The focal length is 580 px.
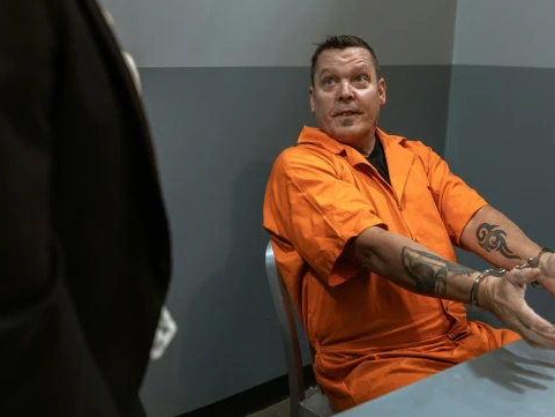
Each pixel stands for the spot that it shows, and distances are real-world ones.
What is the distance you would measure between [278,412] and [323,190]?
1179 mm

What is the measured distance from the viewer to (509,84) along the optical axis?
7.54 feet

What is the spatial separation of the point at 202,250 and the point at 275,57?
666 millimetres

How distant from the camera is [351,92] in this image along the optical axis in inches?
64.6

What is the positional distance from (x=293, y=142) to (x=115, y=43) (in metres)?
1.53

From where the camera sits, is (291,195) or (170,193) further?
(170,193)

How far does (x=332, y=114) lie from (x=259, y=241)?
57cm

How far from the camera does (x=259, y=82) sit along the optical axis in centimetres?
191

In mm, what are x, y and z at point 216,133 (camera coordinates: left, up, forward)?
(190, 232, 1841)

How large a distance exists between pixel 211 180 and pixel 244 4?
54cm

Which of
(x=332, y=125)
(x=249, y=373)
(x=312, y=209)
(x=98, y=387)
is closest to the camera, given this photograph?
(x=98, y=387)

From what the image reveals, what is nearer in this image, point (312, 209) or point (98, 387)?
point (98, 387)

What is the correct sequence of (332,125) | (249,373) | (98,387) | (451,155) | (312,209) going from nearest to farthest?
(98,387) → (312,209) → (332,125) → (249,373) → (451,155)

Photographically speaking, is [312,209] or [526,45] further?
[526,45]

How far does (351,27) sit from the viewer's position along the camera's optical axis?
2089 mm

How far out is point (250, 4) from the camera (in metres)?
1.82

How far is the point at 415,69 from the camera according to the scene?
2347 millimetres

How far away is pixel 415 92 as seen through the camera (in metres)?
2.37

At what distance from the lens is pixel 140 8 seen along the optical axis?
1613 millimetres

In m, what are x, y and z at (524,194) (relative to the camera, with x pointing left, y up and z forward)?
(-0.97, 0.05, 2.29)

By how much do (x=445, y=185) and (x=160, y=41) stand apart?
0.91 metres

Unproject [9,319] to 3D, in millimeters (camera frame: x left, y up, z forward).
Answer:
(194, -81, 423)

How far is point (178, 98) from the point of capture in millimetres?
1732
